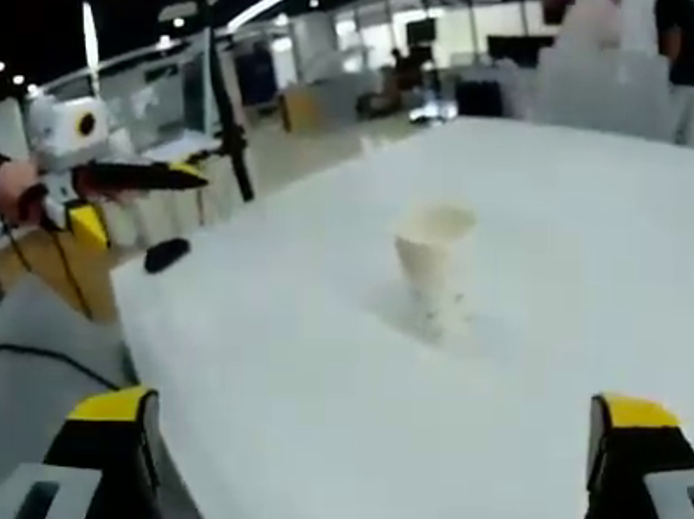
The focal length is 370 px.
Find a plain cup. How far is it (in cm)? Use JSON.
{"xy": [427, 247], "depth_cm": 28.4}
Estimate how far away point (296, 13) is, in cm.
497.3
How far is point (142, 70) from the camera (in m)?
4.781
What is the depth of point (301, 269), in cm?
49.7
